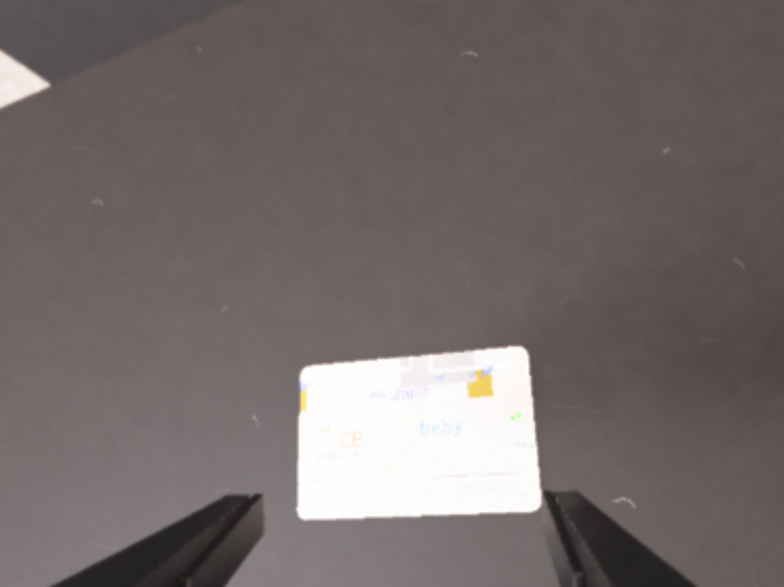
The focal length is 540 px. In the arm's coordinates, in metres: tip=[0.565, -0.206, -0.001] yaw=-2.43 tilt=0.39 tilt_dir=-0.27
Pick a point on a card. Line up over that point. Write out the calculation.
Card: at (417, 436)
Where the gripper would land: (462, 489)
Offset right in the image ≈ -0.015 m
Offset up in the image ≈ 0.017 m
Image right, in the arm's axes = (cos(yaw), sin(yaw)) = (cos(-2.43), sin(-2.43)) = (-0.757, -0.653)
Image up, in the arm's axes = (-sin(yaw), cos(yaw)) = (0.653, -0.757)
Move = offset right · image right + offset up · image up = -0.015 · (-0.757, -0.653) + 0.017 · (0.653, -0.757) = (0.022, -0.003) m
Target = tip + move = (0.565, -0.206) + (0.022, -0.003) = (0.587, -0.209) m
Length of the move = √(0.022² + (-0.003)²) = 0.022 m
Already lined up (within 0.02 m)? 0.022 ≥ 0.02, so no
